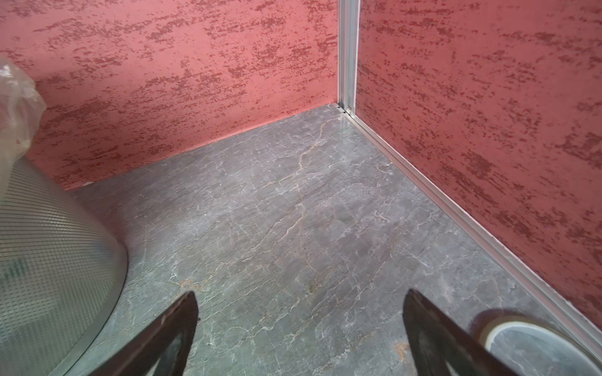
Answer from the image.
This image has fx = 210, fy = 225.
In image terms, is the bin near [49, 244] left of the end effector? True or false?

True.

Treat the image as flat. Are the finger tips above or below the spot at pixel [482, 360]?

Above.

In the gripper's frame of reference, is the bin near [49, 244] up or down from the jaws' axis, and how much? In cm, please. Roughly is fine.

5cm down.

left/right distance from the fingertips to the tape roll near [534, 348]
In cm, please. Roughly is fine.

20cm right.

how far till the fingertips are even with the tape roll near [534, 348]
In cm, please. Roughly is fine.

4cm.

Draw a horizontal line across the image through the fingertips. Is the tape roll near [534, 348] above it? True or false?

False.

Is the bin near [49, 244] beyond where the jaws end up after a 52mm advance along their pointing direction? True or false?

True.

